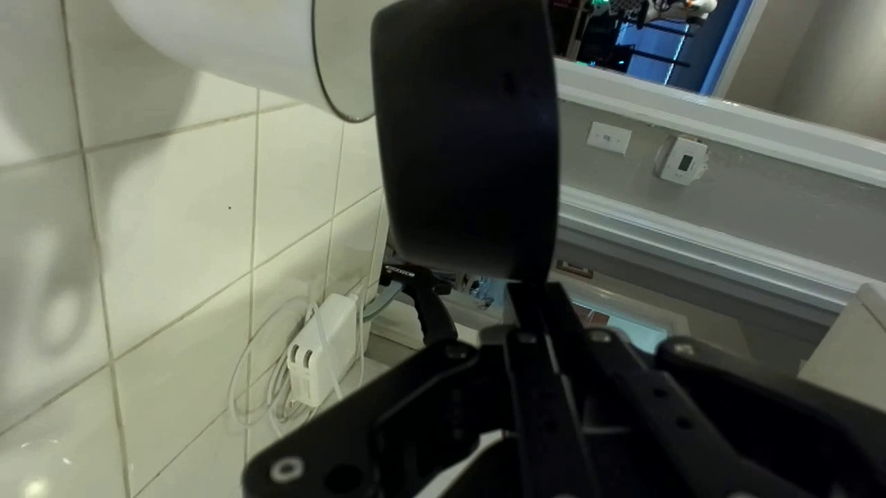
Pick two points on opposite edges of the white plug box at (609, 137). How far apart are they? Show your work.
Actual size ≈ 11.2 cm
Edges: (589, 132), (628, 143)
Apparent size = √((628 − 589)² + (143 − 132)²) = 41 px
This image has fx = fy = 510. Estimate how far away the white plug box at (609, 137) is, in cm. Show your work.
Depth = focal length × actual size ÷ apparent size = 510 × 11.2 ÷ 41 = 139.3 cm
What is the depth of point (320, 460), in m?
0.086
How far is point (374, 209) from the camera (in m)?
0.576
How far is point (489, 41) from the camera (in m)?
0.118
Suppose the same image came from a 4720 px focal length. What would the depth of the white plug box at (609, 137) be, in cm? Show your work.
Depth = focal length × actual size ÷ apparent size = 4720 × 11.2 ÷ 41 = 1289.4 cm
